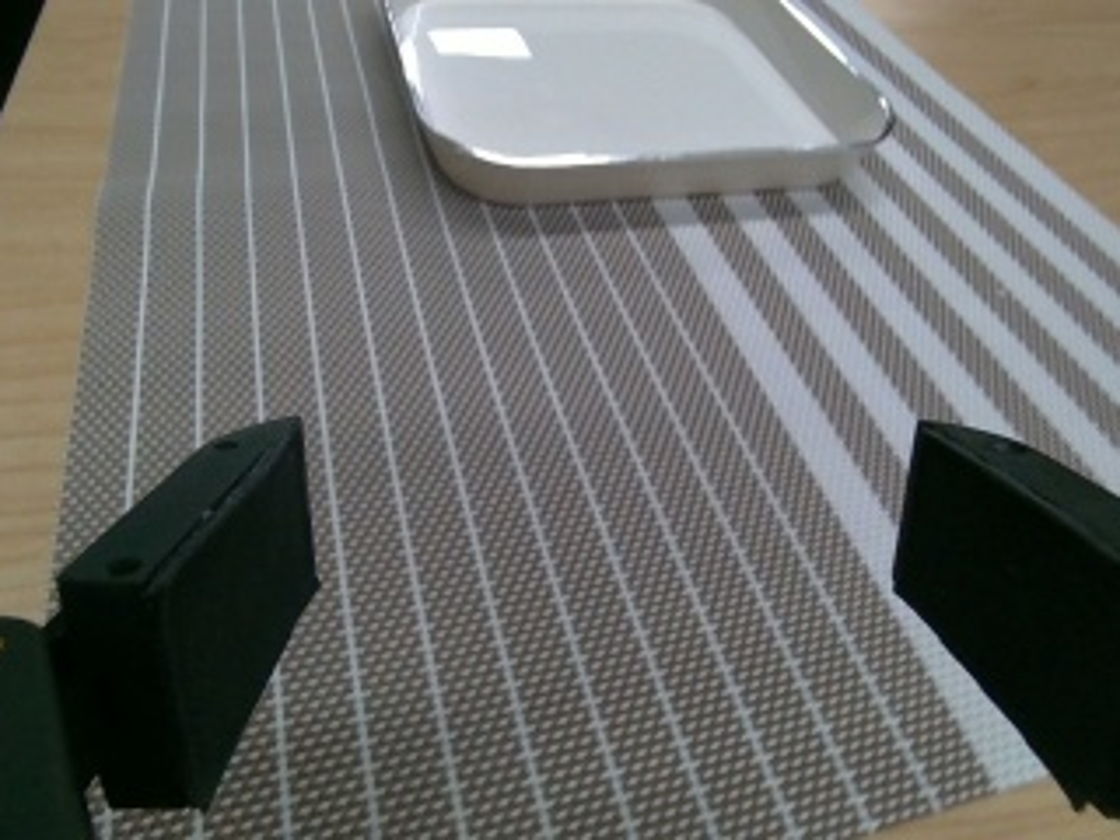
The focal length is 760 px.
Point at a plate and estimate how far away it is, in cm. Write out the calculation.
Position in the image: (638, 89)
Edges: (414, 101), (883, 101)
Apparent size = 883 - 414 = 469 px
Real size ≈ 15.4 cm
Distance = focal length · real size / apparent size = 760 · 15.4 / 469 = 25.0 cm
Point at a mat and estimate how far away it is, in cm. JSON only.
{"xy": [498, 456], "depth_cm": 16.2}
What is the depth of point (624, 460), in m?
0.164
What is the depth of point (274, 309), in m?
0.183
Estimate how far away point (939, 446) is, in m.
0.087
